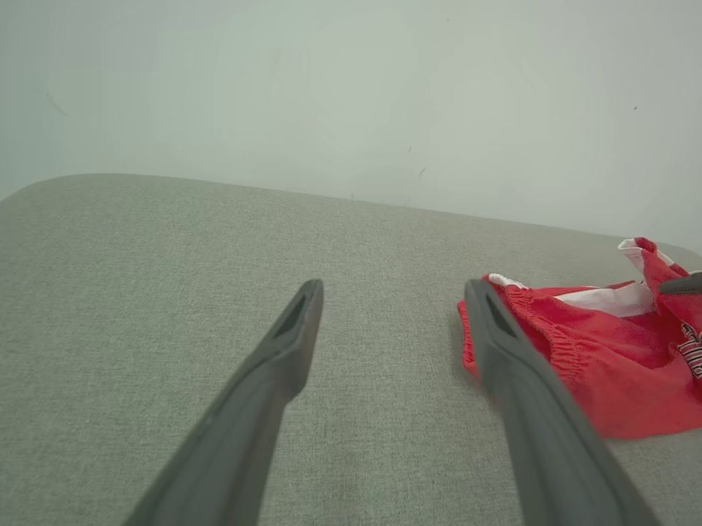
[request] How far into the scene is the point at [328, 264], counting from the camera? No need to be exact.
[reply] approximately 13 inches
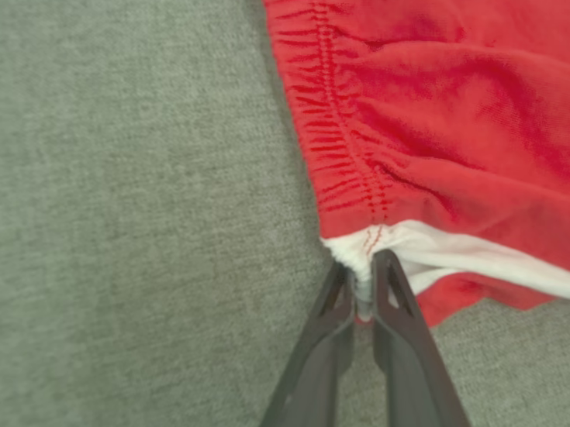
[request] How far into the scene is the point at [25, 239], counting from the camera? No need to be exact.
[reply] approximately 4 inches
